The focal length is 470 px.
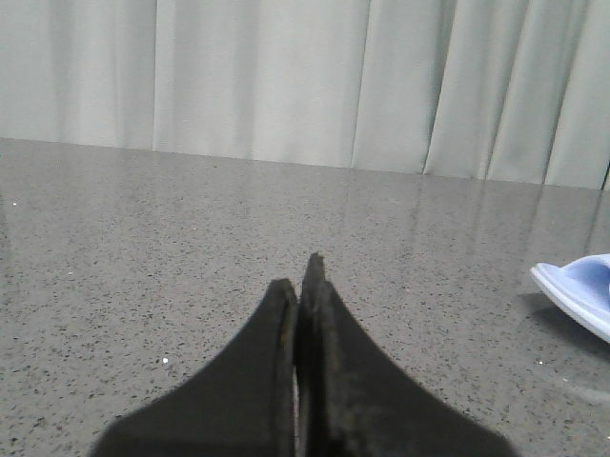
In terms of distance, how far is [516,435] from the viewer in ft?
0.761

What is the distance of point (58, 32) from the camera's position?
0.684 meters

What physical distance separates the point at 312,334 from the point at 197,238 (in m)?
0.341

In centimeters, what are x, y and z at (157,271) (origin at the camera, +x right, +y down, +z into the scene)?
(-11.4, 5.0, 36.2)

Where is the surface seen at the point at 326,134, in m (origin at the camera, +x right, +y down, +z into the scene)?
(0.032, -0.114, 0.735)

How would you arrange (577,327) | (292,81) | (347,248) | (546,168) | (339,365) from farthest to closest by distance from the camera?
(546,168) → (292,81) → (347,248) → (577,327) → (339,365)

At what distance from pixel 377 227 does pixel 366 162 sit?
0.265 m

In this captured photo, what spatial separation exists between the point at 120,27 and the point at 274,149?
282mm

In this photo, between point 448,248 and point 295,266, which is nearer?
point 295,266

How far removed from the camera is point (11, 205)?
1.544 feet

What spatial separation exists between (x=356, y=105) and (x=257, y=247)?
1.224 ft

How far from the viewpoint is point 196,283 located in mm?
350

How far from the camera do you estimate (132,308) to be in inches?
12.22

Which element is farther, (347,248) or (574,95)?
(574,95)

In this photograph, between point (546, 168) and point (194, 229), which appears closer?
point (194, 229)

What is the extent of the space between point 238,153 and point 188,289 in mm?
434

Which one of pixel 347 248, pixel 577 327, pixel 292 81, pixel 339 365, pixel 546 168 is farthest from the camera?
pixel 546 168

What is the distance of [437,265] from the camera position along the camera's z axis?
419 millimetres

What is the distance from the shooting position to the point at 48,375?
244mm

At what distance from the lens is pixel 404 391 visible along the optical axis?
72 mm

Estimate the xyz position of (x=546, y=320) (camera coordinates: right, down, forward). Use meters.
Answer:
(0.175, 0.082, 0.342)

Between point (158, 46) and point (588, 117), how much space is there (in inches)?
25.97

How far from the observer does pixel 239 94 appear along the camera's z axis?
716 millimetres
